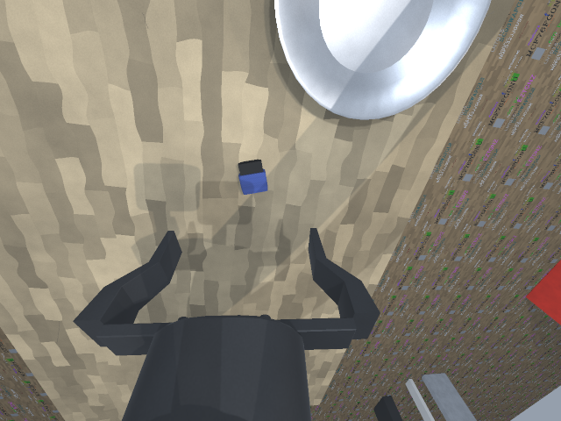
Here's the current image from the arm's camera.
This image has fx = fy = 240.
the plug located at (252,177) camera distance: 233 mm
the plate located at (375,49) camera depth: 198 mm
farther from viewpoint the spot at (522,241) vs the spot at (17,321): The spot at (522,241)
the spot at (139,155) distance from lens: 220 mm
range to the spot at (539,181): 1367 mm
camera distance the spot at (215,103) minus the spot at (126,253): -66 mm
